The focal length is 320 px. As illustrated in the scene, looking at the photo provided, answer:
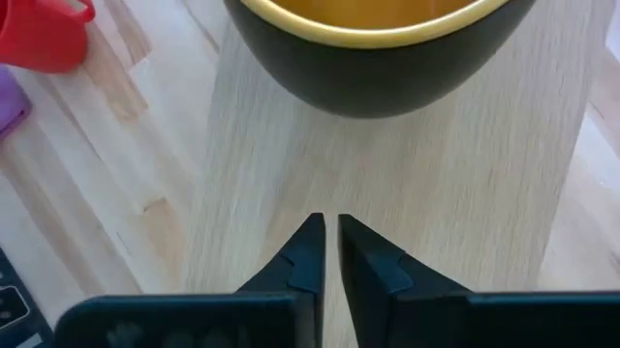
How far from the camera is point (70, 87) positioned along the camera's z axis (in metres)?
0.363

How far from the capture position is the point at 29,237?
1.262ft

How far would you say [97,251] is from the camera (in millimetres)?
371

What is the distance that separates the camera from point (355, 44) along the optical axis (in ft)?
0.206

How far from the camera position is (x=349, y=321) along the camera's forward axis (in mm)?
179

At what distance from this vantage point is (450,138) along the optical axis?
0.165 m

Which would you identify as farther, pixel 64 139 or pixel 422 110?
pixel 64 139

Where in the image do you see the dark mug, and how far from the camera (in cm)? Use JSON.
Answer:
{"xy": [378, 58], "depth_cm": 6.6}

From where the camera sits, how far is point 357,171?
0.174 m

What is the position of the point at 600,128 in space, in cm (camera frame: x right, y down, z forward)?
(26.1, -4.3, 28.1)

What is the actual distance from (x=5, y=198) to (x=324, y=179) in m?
0.440

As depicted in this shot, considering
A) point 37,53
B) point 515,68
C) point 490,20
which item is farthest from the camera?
point 37,53

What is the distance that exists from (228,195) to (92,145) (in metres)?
0.274

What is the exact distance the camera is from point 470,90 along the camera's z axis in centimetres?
16.2

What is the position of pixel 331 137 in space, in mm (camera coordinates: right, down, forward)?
(12, -21, 175)

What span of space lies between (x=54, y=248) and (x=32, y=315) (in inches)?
3.33

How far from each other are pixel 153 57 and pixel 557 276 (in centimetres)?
46.8

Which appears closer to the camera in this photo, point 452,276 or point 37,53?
point 452,276
